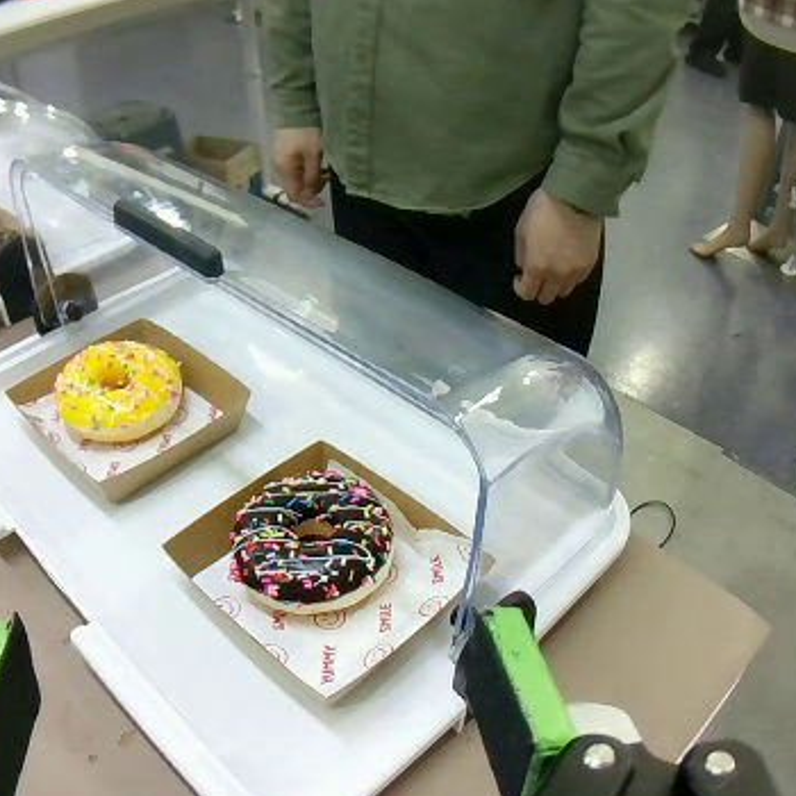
Which way must the camera pan, right or left, for the brown cardboard dish @ [203, 378] to leave the frame without ever passing the middle?
right
After flipping this image so left swaps with right, is the brown cardboard dish @ [203, 378] on the right or left?
right
